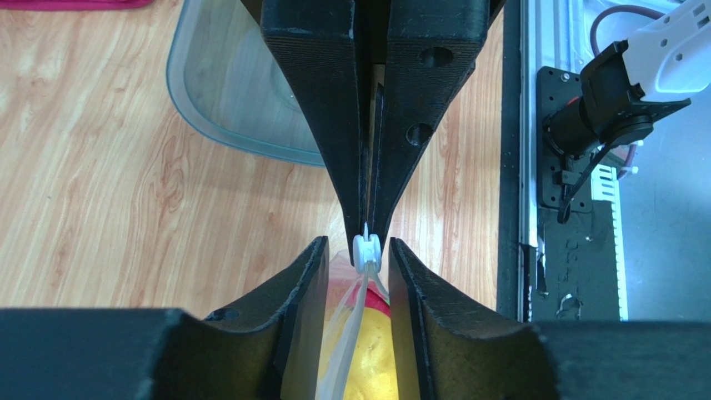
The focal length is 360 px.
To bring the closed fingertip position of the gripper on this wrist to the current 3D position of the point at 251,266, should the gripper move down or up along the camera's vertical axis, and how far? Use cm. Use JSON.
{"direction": "down", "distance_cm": 4.5}

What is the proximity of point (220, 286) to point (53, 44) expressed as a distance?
31.9 cm

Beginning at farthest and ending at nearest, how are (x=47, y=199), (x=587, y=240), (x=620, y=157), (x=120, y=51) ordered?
(x=620, y=157), (x=587, y=240), (x=120, y=51), (x=47, y=199)

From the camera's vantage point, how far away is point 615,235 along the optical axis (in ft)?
1.474

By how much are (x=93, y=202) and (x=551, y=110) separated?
542mm

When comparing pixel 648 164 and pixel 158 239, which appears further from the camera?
pixel 648 164

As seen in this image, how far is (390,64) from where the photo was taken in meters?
0.090

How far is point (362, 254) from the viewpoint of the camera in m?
0.148

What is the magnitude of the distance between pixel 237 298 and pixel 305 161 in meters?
0.153

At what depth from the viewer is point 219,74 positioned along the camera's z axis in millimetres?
409

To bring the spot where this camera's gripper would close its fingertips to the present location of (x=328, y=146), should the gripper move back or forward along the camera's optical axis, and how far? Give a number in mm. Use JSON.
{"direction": "back", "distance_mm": 24}

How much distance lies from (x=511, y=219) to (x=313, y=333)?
1.274ft

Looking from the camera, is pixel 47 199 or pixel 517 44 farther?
pixel 517 44

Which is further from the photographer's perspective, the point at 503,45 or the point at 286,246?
the point at 503,45

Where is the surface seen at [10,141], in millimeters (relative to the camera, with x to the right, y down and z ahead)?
(-345, -61, 352)

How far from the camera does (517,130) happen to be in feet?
1.538

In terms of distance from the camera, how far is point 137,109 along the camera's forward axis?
382mm

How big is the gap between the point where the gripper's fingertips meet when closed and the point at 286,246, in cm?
24.1

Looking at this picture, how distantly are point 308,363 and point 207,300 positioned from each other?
29.4 centimetres

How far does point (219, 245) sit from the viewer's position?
0.364 meters

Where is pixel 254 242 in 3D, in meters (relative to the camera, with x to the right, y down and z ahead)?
(-0.110, 0.040, 0.371)

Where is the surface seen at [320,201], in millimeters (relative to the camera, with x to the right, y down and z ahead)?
(-43, -2, 395)

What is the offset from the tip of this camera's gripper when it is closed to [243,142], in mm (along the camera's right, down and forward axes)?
(-101, -72, 163)

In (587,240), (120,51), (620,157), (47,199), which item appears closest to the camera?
(47,199)

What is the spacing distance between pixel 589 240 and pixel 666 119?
24.4 centimetres

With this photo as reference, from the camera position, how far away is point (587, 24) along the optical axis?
1.749ft

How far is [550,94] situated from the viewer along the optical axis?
477 millimetres
